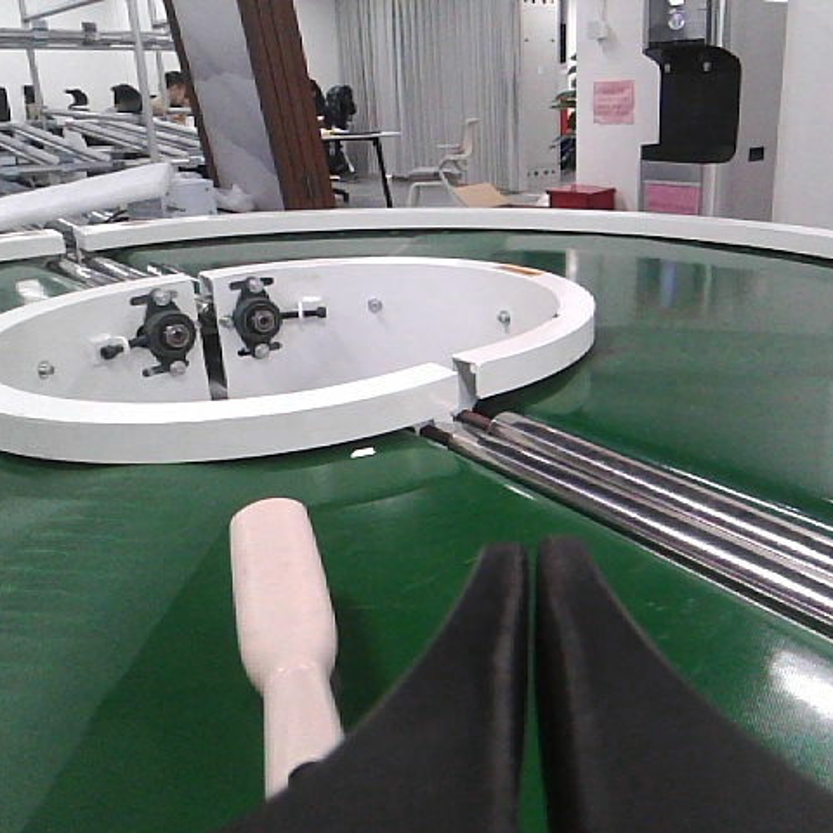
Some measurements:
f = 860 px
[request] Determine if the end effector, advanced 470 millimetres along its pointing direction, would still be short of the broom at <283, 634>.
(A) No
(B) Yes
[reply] A
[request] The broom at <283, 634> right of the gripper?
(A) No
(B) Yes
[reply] A
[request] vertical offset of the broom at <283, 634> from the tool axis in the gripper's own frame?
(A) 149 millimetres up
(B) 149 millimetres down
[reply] B
